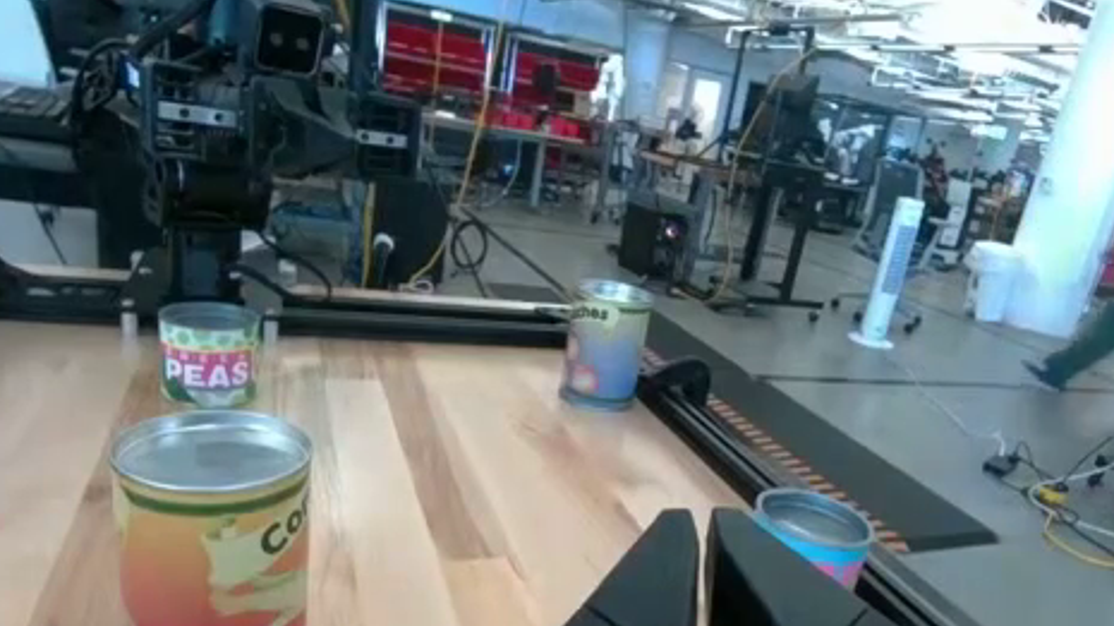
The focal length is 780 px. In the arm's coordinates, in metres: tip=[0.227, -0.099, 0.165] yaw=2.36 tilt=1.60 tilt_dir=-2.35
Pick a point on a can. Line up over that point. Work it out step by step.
Can: pixel (212, 466)
Where the gripper would land: below the image
Gap right in the image ~ -0.144 m
Gap up in the image ~ 0.155 m
Image right, in the arm's axes = (cos(yaw), sin(yaw)) = (cos(2.36), sin(2.36)) = (-0.710, 0.704)
Image up, in the arm's axes = (-sin(yaw), cos(yaw)) = (-0.704, -0.710)
Move = gap right * image right + gap up * image up = -0.144 * (-0.710, 0.704) + 0.155 * (-0.704, -0.710) = (-0.007, -0.211) m
New position = tip + move = (0.227, -0.099) + (-0.007, -0.211) = (0.220, -0.310) m
Length of the move = sqrt((-0.007)**2 + (-0.211)**2) = 0.211 m
Lined up before the move (within 0.02 m)? 0.211 >= 0.02, so no
